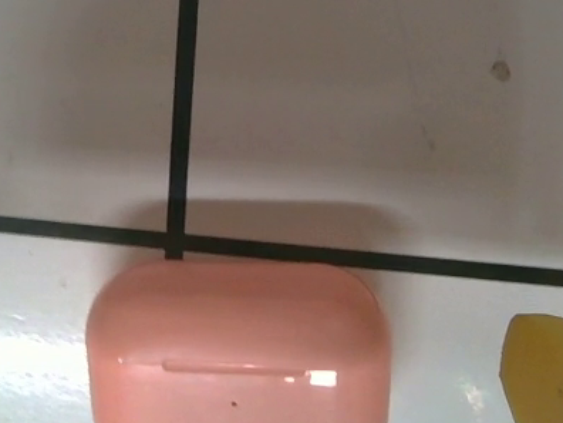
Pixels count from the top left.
| camera range to the closed pink charging case at pixel <236, 362> | 10 cm. |
| TCP correction for the closed pink charging case at pixel <236, 362> | Right by 0 cm; down by 1 cm. |
